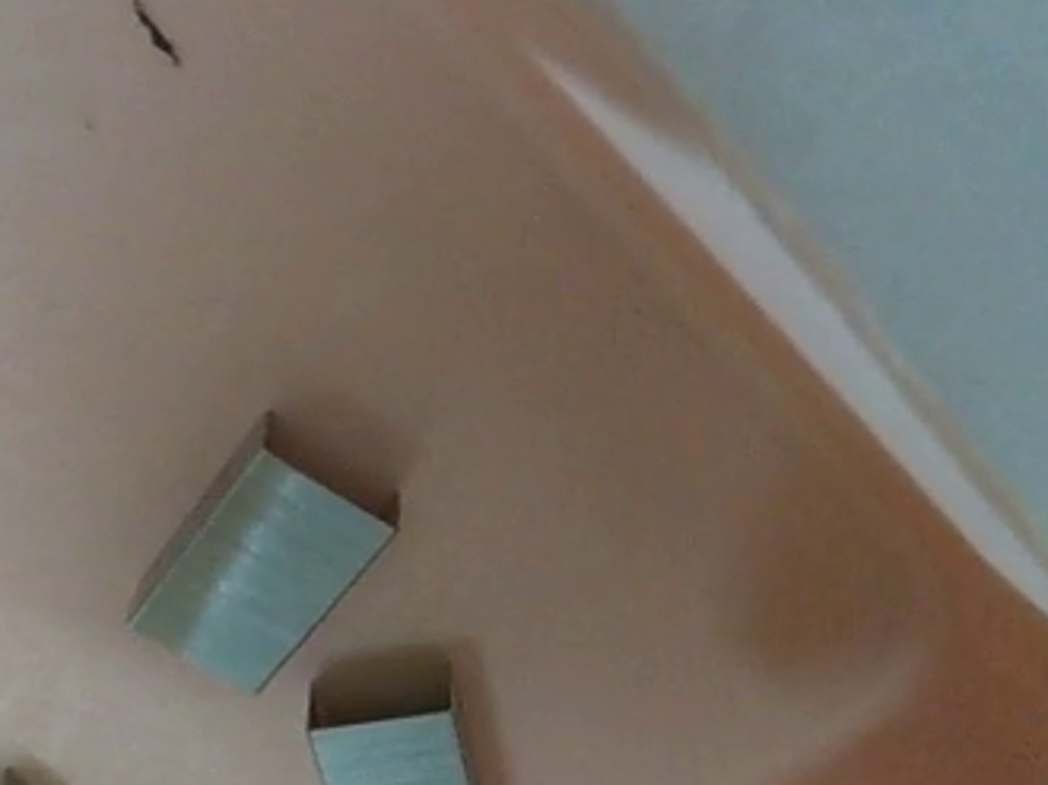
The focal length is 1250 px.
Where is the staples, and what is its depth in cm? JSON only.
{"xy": [262, 548], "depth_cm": 9.5}
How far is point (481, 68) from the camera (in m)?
0.08
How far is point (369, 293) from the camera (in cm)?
8.9
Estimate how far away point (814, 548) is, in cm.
9.9
